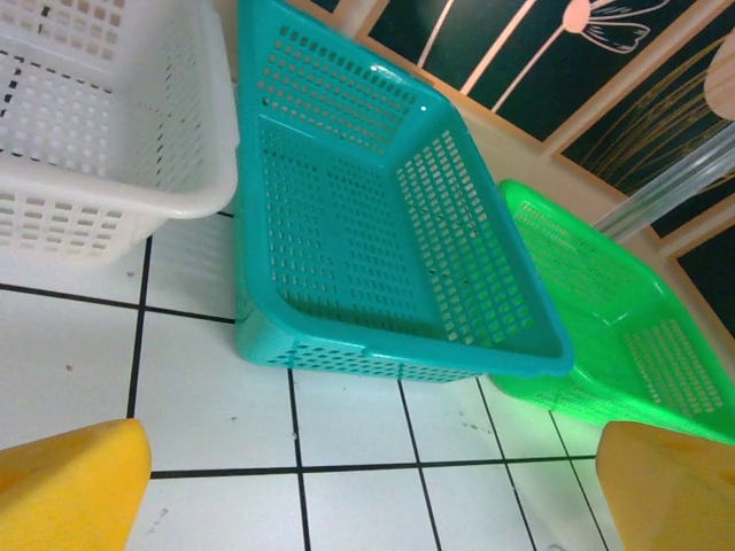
Seen from the camera, pixel (x=83, y=514) lies at a depth of 74 mm.
Looking at pixel (x=44, y=21) and pixel (x=617, y=78), the camera sits closer to pixel (x=44, y=21).
Out of pixel (x=253, y=172) and pixel (x=394, y=484), the one further from the camera is pixel (x=394, y=484).
From the viewpoint of this photo, pixel (x=131, y=173) is 310 mm away.
The camera's distance to pixel (x=573, y=300) comes out to 648 mm.
distance from pixel (x=44, y=21) to pixel (x=83, y=514) is roughly 401 mm
